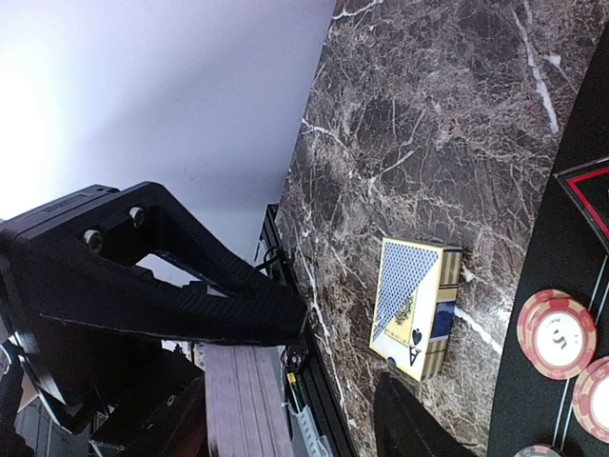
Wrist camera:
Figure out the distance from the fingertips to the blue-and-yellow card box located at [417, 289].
Around 13.4 centimeters
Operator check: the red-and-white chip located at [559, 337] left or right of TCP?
Right
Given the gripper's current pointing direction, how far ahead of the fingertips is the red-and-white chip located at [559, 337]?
Around 1.9 centimeters
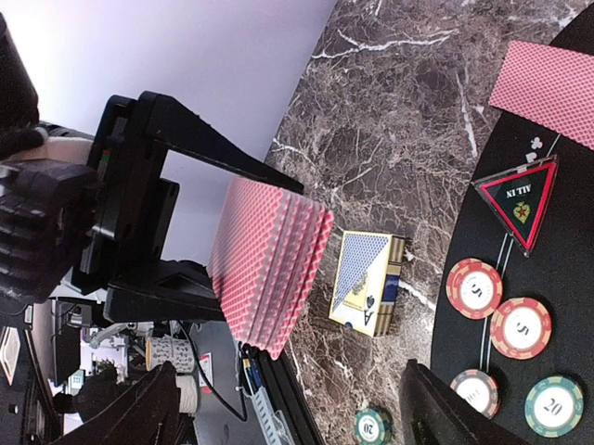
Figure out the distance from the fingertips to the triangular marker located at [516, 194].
Around 19.0 centimeters
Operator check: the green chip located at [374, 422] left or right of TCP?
Right
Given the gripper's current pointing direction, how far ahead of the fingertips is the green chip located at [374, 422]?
Around 7.7 centimeters
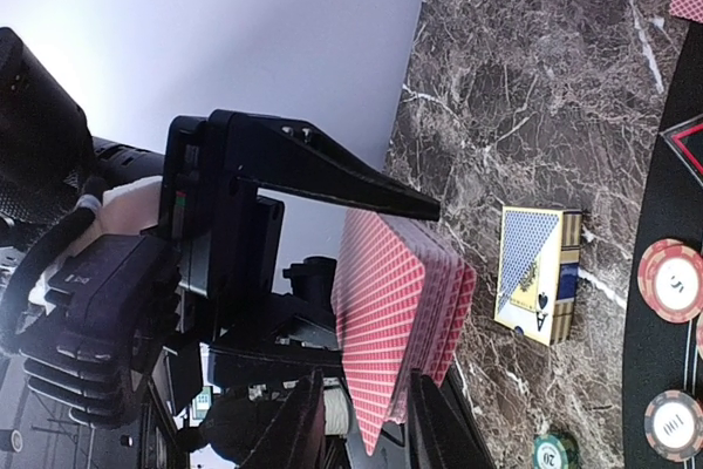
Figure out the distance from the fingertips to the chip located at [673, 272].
Around 17.1 centimeters
